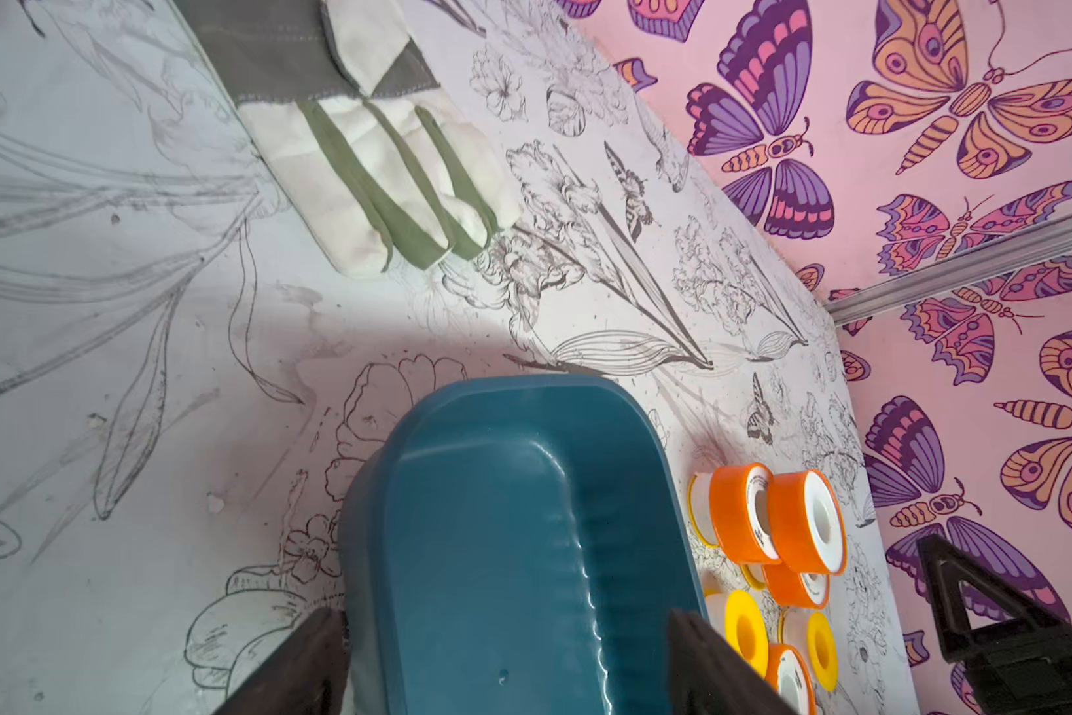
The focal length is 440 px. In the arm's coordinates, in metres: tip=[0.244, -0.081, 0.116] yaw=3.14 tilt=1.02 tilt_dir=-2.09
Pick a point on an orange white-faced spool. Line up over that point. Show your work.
Orange white-faced spool: pixel (728, 514)
Where the gripper would land: (377, 612)
Error right in the image ≈ 0.261 m
Error up in the image ≈ 0.044 m
Image right, in the arm's axes = (cos(yaw), sin(yaw)) = (cos(3.14), sin(3.14)) = (-1.000, 0.002)
Image up, in the arm's axes = (-sin(yaw), cos(yaw)) = (-0.002, -1.000)
Move = error right · image right + error up · image up = 0.261 · (-1.000, 0.002) + 0.044 · (-0.002, -1.000) = (-0.261, -0.043) m
Goal = tip + move = (0.244, -0.081) + (-0.261, -0.043) = (-0.017, -0.124) m
Length of the move = √((-0.261)² + (-0.043)²) = 0.265 m
Lined up to begin with (within 0.02 m)? 0.265 ≥ 0.02, so no
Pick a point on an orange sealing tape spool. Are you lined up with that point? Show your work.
Orange sealing tape spool: pixel (807, 522)
Where the gripper would land: (377, 612)
Error right in the image ≈ 0.287 m
Error up in the image ≈ 0.037 m
Image right, in the arm's axes = (cos(yaw), sin(yaw)) = (cos(3.14), sin(3.14)) = (-1.000, 0.002)
Image up, in the arm's axes = (-sin(yaw), cos(yaw)) = (-0.002, -1.000)
Move = error right · image right + error up · image up = 0.287 · (-1.000, 0.002) + 0.037 · (-0.002, -1.000) = (-0.287, -0.036) m
Goal = tip + move = (0.244, -0.081) + (-0.287, -0.036) = (-0.043, -0.117) m
Length of the move = √((-0.287)² + (-0.036)²) = 0.289 m
Lined up (within 0.02 m)? 0.289 ≥ 0.02, so no
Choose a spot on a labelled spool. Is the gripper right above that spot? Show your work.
Labelled spool: pixel (737, 620)
Where the gripper would land: (377, 612)
Error right in the image ≈ 0.277 m
Error up in the image ≈ -0.023 m
Image right, in the arm's axes = (cos(yaw), sin(yaw)) = (cos(3.14), sin(3.14)) = (-1.000, 0.002)
Image up, in the arm's axes = (-sin(yaw), cos(yaw)) = (-0.002, -1.000)
Move = error right · image right + error up · image up = 0.277 · (-1.000, 0.002) + (-0.023) · (-0.002, -1.000) = (-0.277, 0.024) m
Goal = tip + move = (0.244, -0.081) + (-0.277, 0.024) = (-0.033, -0.057) m
Length of the move = √((-0.277)² + 0.024²) = 0.278 m
Lined up (within 0.02 m)? 0.278 ≥ 0.02, so no
